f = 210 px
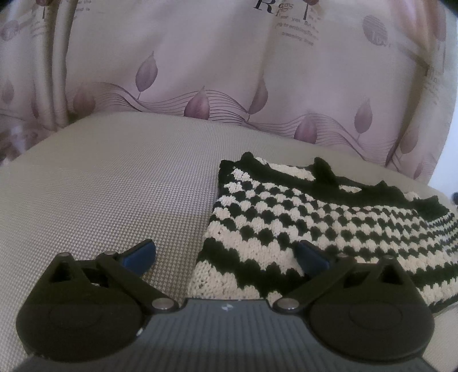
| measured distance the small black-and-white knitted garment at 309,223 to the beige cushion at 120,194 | 0.180 m |
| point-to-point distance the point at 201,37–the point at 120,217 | 0.376 m |
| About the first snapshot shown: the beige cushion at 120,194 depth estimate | 0.197 m |
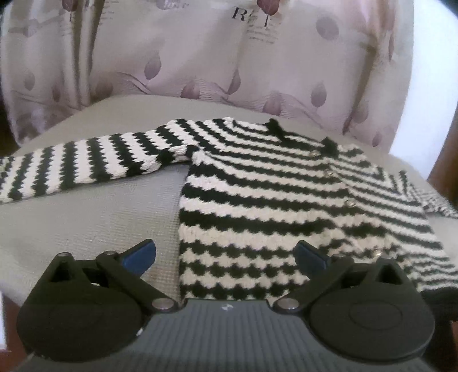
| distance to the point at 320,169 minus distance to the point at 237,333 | 0.298 m |
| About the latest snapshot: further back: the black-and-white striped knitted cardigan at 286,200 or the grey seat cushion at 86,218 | The black-and-white striped knitted cardigan |
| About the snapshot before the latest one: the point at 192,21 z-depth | 0.318 m |
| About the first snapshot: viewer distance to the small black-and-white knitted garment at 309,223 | 0.163 m |
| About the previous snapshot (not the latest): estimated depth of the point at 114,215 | 0.172 m |
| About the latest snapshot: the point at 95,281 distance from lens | 0.077 m |
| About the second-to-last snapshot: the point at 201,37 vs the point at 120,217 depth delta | 0.170 m |
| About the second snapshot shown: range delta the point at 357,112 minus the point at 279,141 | 0.159 m |
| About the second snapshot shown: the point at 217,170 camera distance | 0.262 m |
